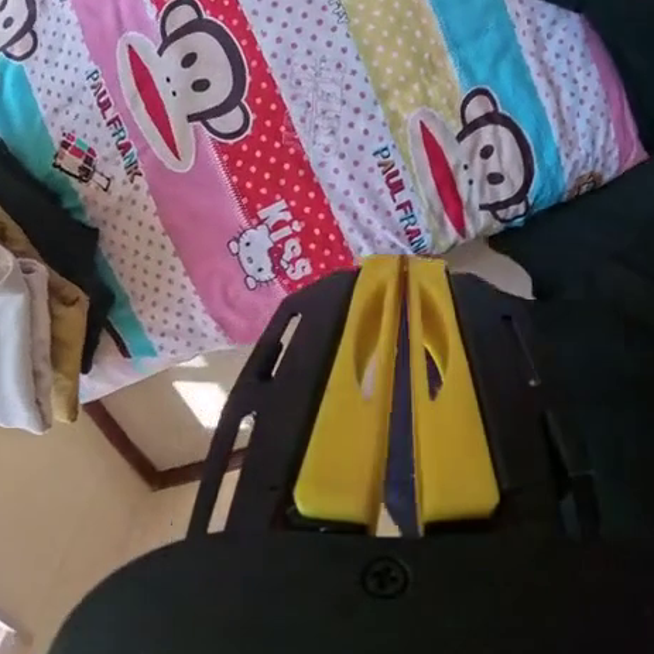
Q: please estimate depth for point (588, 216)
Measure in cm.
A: Somewhere near 44.2 cm.
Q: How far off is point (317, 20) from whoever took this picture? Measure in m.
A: Roughly 0.397 m.
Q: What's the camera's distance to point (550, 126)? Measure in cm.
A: Somewhere near 43.4 cm.
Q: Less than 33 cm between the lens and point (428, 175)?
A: Nope
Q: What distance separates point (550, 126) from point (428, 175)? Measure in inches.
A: ~7.4 in
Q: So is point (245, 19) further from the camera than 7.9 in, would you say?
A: Yep
